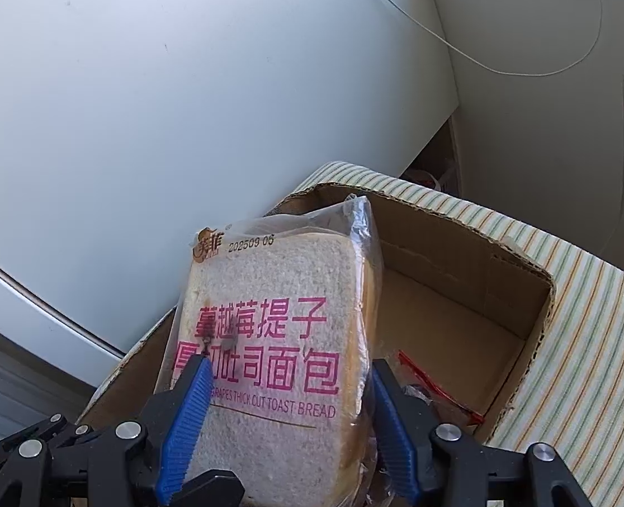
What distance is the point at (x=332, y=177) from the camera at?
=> 12.5 inches
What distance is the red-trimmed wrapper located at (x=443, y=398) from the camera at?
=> 6.4 inches
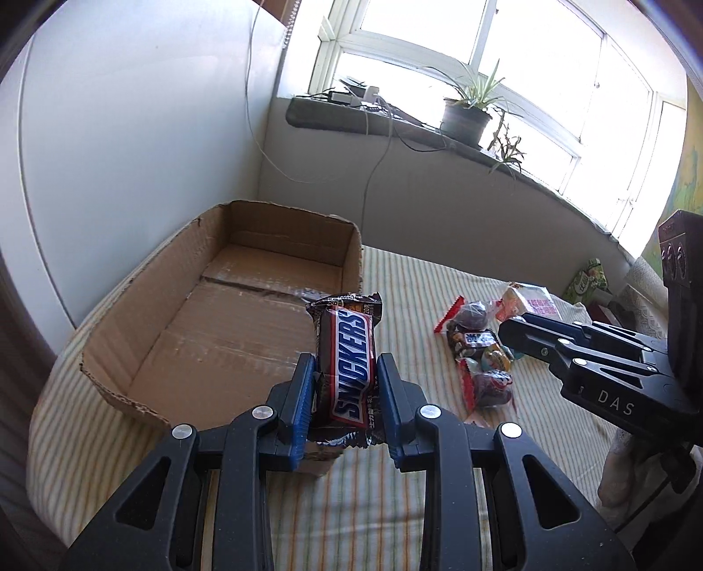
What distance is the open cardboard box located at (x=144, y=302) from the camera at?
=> 6.8 inches
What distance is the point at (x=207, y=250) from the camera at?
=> 10.8 inches
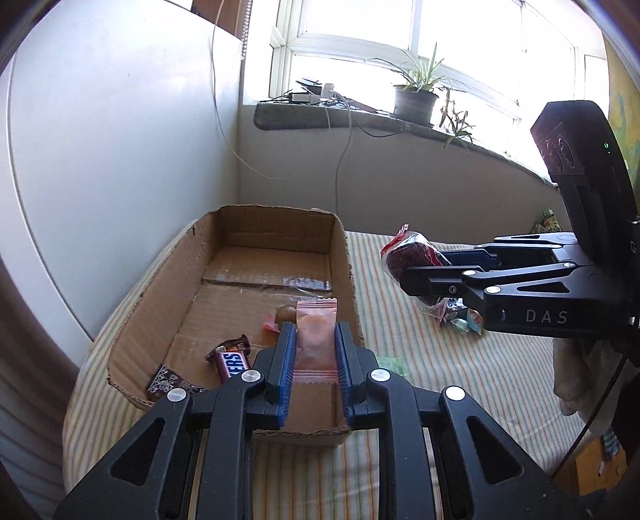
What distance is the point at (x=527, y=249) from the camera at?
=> 4.8 inches
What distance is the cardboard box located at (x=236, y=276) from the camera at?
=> 11.2 inches
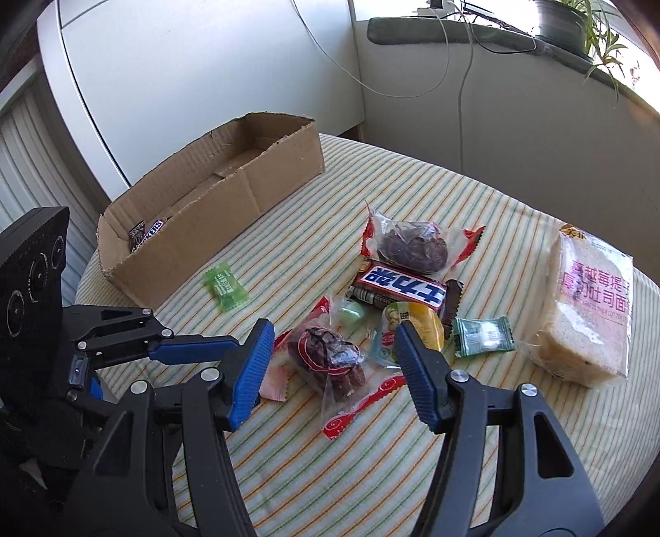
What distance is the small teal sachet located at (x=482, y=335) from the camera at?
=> 5.4 inches
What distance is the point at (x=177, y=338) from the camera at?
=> 5.2 inches
